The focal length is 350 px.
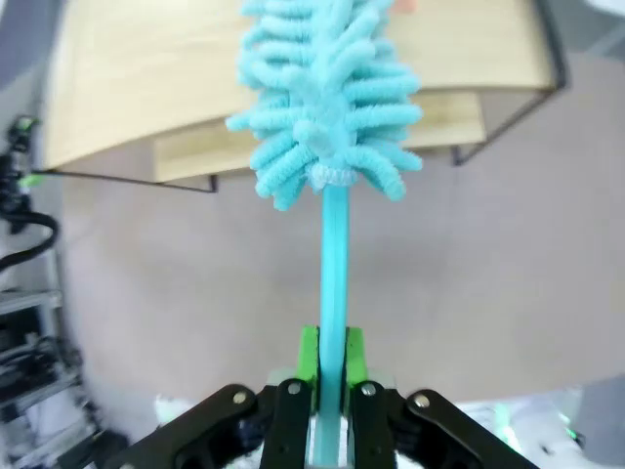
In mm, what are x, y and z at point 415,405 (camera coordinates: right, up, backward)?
(31, -49, -94)

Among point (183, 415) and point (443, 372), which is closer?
point (183, 415)

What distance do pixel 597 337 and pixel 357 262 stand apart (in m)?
0.465

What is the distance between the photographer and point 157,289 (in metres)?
0.619

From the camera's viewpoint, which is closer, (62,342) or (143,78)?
(143,78)

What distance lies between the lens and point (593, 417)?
1.249m

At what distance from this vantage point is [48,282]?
5.882 ft

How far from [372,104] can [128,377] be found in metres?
0.761

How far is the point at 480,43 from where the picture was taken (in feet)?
0.561

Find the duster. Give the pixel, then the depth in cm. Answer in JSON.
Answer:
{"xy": [327, 108], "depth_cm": 12.4}

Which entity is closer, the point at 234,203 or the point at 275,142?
the point at 275,142

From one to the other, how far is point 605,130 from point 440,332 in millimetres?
461

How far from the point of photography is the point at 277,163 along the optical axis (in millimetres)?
135

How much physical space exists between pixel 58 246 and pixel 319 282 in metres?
1.963

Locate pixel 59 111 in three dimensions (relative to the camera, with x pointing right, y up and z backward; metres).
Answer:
(-0.220, 0.114, -0.236)

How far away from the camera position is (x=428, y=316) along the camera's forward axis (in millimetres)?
525

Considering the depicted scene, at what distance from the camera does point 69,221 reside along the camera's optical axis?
2.160 ft

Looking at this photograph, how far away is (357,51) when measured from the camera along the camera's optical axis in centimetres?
11.8
